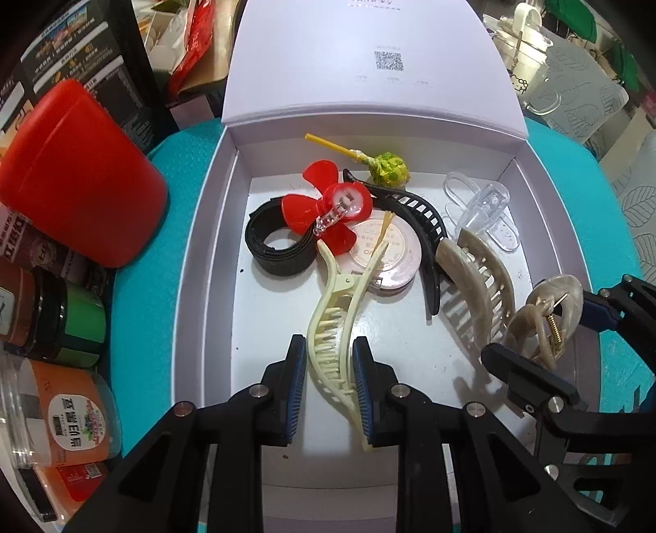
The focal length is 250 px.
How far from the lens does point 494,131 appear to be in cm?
12.5

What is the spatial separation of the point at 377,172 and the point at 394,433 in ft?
0.484

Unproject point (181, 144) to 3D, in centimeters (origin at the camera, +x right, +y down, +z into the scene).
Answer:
(-14.6, -13.3, 19.7)

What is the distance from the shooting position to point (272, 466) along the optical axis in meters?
0.114

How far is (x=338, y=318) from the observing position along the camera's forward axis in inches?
5.09

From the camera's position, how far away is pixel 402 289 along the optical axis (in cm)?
14.2

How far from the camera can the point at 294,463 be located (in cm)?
11.4

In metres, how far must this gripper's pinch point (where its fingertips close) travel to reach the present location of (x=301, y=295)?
0.033

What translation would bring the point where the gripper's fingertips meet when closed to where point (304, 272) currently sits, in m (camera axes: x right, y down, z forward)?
(-0.013, -0.038, 0.022)

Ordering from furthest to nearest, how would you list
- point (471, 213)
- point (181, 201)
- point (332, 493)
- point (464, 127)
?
point (181, 201) > point (471, 213) > point (464, 127) > point (332, 493)

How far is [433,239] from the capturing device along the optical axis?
137 mm

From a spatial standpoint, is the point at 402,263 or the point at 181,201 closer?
the point at 402,263

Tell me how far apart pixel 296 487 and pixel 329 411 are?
5.5 centimetres

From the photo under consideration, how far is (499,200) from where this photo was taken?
0.152 meters

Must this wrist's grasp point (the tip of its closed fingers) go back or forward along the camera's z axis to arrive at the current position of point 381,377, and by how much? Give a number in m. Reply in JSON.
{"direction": "back", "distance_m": 0.043}

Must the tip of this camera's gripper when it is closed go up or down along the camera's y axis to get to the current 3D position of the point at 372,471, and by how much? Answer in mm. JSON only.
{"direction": "down", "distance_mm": 76}

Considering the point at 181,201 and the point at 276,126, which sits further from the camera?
the point at 181,201

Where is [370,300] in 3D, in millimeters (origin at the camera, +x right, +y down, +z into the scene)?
(26, 13, 145)

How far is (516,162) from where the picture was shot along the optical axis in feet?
0.464

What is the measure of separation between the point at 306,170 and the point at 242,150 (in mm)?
61

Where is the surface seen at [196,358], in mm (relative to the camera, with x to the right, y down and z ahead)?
(-60, 38, 101)

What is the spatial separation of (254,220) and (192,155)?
0.132m

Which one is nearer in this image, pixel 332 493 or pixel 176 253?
pixel 332 493

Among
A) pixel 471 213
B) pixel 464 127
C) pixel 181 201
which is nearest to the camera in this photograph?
pixel 464 127

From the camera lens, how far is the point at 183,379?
0.290ft

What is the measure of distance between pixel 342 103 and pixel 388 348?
0.148m

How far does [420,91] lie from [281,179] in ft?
0.391
